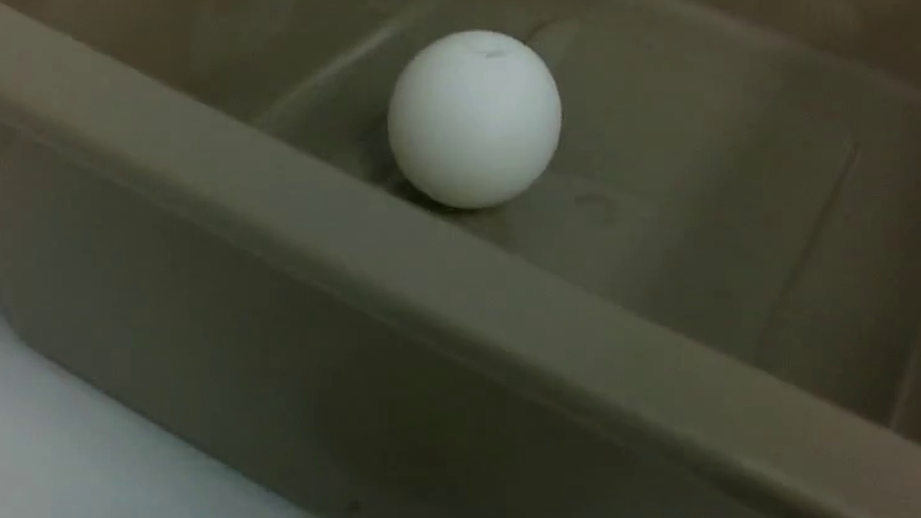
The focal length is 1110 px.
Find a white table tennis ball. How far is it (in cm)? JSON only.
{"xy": [474, 102], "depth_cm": 25.6}
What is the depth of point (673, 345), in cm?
11.9
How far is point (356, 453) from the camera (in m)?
0.18
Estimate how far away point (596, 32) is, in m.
0.36
